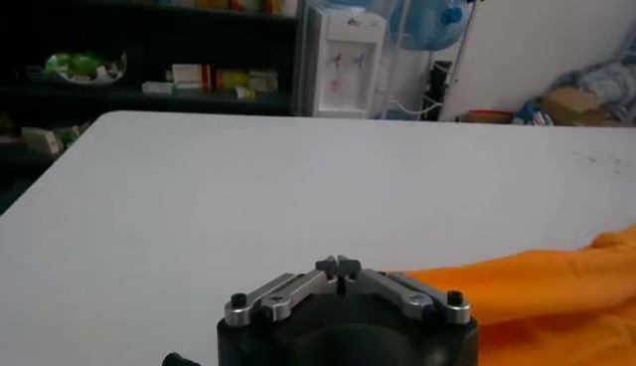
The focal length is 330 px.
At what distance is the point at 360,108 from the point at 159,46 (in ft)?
3.37

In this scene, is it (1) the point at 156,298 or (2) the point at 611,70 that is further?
(2) the point at 611,70

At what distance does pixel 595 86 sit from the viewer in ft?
6.58

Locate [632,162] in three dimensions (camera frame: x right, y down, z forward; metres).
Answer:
(0.579, -0.047, 0.599)

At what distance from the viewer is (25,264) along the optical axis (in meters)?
0.28

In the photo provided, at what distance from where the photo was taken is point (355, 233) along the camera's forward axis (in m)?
0.36

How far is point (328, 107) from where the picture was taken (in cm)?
157.7

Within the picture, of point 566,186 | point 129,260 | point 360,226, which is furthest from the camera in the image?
point 566,186

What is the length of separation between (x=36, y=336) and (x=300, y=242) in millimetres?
221

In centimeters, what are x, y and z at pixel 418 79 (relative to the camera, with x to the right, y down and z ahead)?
(59.4, -64.3, 192.9)

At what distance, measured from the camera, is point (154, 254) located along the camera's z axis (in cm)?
31.0

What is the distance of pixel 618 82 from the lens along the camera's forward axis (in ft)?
6.48

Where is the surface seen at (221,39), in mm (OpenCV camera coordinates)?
(-480, -735, 1614)

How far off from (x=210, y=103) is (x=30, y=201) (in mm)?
1264

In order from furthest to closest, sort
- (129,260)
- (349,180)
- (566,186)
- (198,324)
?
(566,186)
(349,180)
(129,260)
(198,324)

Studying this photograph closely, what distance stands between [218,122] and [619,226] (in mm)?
604

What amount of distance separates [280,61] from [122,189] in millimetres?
1492

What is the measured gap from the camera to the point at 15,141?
1590mm

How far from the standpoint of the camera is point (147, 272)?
11.48 inches

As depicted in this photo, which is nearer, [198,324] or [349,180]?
[198,324]

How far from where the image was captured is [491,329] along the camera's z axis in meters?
0.27

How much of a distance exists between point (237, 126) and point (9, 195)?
1.60m

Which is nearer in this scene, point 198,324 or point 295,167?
point 198,324
